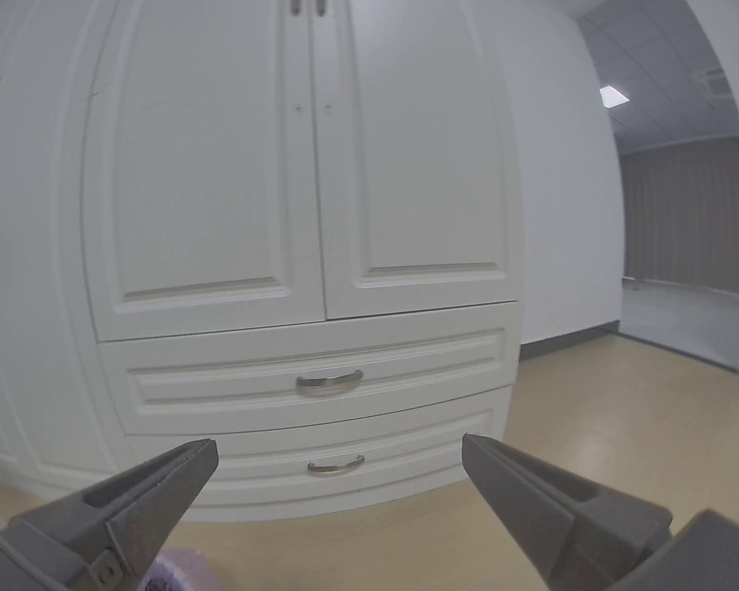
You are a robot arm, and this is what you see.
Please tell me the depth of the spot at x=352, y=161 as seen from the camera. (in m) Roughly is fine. About 0.39 meters
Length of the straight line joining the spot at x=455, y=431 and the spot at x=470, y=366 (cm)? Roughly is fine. About 15 centimeters
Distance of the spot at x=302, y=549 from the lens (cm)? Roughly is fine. About 38 centimeters
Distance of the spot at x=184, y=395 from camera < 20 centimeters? Nope
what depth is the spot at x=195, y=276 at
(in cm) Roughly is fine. About 35 centimeters
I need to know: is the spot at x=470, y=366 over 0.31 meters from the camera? Yep
